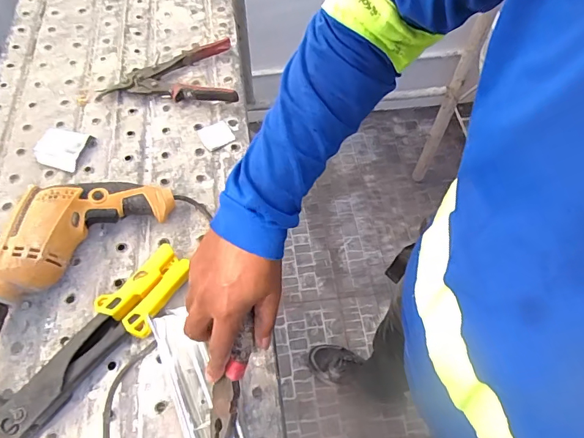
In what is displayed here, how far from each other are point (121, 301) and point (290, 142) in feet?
0.926

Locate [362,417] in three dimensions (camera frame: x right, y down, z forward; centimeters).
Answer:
(20.6, 58.1, 126.4)

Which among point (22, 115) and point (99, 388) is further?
point (22, 115)

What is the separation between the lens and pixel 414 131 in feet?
6.106

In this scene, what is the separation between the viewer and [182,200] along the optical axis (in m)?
0.581

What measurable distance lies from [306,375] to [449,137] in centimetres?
113.9

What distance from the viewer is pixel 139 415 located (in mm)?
451

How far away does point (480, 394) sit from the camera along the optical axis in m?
0.276

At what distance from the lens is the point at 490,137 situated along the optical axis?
25.6 cm

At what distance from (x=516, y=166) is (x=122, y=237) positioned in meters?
0.473

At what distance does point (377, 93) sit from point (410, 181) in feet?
4.767

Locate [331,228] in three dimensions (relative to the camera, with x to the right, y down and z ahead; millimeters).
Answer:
(147, 35, 1604)

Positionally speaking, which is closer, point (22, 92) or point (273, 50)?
point (22, 92)

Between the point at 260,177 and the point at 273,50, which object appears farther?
the point at 273,50

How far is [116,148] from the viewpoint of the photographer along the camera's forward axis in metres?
0.640

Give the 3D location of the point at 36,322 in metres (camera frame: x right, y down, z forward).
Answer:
(-0.299, 0.120, 0.503)

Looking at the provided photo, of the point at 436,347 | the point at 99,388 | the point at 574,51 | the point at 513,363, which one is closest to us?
the point at 574,51

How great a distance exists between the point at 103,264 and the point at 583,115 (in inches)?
20.40

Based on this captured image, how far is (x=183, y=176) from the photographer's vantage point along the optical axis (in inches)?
24.30

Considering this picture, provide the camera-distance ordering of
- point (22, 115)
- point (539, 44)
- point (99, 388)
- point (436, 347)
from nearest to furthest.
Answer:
point (539, 44), point (436, 347), point (99, 388), point (22, 115)

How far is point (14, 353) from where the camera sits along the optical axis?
1.580 feet

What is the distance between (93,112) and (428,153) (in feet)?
3.955

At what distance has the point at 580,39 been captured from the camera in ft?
0.654
